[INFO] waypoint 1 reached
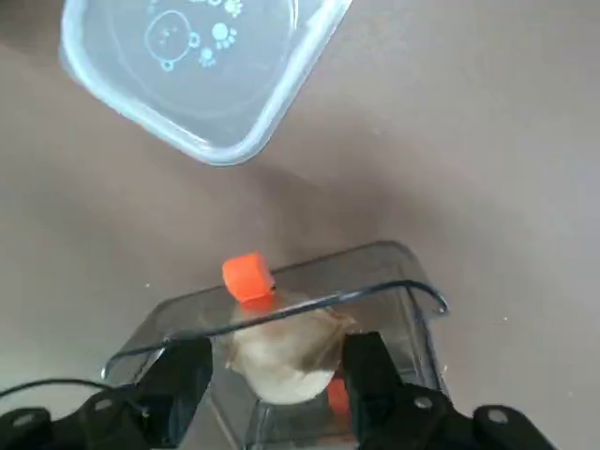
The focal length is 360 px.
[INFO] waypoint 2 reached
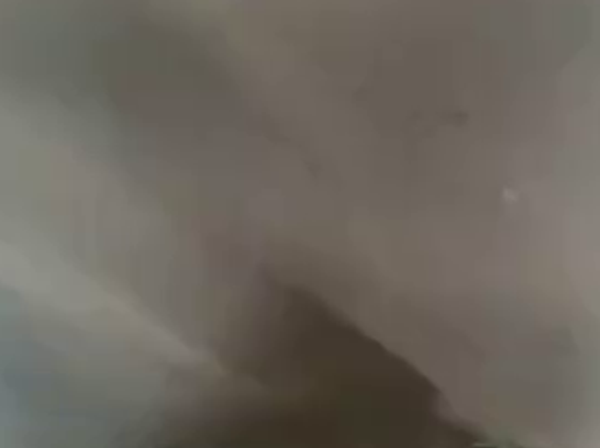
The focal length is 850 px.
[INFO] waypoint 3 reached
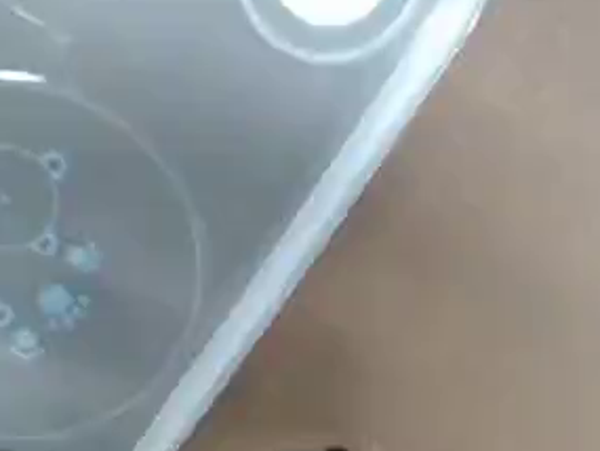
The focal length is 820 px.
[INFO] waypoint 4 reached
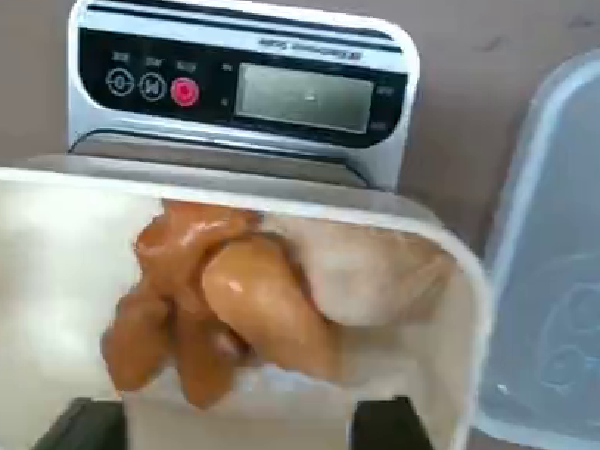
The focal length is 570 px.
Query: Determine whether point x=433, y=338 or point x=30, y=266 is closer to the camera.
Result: Closer: point x=433, y=338
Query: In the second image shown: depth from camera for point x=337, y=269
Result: It's roughly 6.1 inches from the lens.
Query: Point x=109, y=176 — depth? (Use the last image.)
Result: It's about 7.2 inches away.
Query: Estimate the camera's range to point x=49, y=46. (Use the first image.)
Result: The depth is 7.2 inches.
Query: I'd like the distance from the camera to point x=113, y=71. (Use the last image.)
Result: Point x=113, y=71 sits about 9.5 inches away.
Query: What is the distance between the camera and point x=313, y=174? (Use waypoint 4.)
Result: Close to 9.5 inches.
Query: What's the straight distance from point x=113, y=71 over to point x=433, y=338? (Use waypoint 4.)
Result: approx 6.7 inches
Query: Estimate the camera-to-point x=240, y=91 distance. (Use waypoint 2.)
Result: Looks like 5.5 inches.
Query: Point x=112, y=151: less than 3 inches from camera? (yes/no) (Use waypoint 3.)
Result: No
